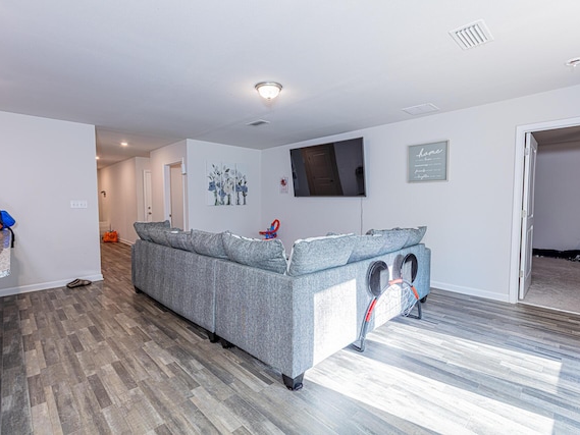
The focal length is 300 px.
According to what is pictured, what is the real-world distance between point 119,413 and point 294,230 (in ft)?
14.5

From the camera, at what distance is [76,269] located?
167 inches

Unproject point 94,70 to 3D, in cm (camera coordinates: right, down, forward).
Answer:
(-162, -121, 251)

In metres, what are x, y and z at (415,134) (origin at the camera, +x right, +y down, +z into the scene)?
(1.69, -1.11, 4.08)

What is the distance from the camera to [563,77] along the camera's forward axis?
273 centimetres

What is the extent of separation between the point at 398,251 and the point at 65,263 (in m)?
4.31

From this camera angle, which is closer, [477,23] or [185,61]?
[477,23]

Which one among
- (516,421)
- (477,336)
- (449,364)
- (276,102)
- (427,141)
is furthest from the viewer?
(427,141)

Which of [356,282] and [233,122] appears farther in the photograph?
[233,122]

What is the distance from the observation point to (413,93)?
3.09 meters

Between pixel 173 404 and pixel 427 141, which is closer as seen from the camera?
pixel 173 404

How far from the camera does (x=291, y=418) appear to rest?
164cm

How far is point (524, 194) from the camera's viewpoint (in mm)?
3345

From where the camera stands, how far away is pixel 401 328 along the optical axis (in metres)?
2.76

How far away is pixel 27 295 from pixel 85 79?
2778 millimetres

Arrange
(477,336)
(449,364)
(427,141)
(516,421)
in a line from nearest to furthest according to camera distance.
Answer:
(516,421)
(449,364)
(477,336)
(427,141)

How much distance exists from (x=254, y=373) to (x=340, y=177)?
3416mm

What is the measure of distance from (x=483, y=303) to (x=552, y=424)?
1998 millimetres

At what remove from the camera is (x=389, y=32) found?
198 cm

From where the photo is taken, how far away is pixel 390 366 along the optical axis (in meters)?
2.15

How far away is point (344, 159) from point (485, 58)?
8.20ft

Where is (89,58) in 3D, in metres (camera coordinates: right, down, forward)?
(-1.52, -1.21, 2.30)

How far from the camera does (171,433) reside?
1529mm
